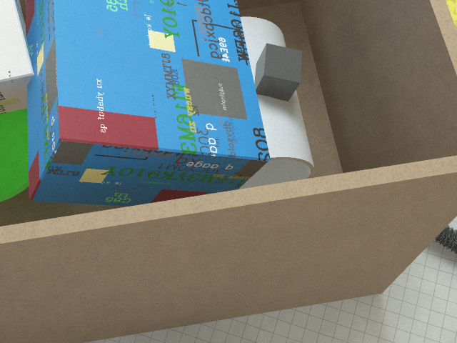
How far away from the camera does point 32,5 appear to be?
30.1 cm

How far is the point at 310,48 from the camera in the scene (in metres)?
0.507

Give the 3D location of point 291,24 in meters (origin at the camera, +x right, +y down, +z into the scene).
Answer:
(0.053, -0.123, 0.517)

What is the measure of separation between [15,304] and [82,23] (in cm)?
13.8

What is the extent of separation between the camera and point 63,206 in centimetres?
45.6

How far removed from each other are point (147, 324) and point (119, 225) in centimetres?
19.4

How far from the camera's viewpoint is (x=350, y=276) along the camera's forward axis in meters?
0.363

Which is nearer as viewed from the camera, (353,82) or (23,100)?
(23,100)

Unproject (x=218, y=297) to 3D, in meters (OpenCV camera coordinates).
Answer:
(-0.006, 0.073, 0.357)

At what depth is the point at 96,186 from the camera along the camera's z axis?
267 millimetres

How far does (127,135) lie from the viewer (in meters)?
0.243

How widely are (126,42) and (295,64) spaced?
0.512ft

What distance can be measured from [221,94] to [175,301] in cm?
13.3

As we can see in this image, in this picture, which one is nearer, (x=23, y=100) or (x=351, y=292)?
(x=23, y=100)

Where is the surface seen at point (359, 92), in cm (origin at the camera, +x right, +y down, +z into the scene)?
(8.2, -4.9, 38.4)

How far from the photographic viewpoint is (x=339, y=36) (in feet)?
1.349

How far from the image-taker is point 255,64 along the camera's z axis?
41.6 centimetres

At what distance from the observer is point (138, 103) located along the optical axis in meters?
0.253

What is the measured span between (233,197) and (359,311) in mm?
236

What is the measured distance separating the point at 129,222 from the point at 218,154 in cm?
5.6
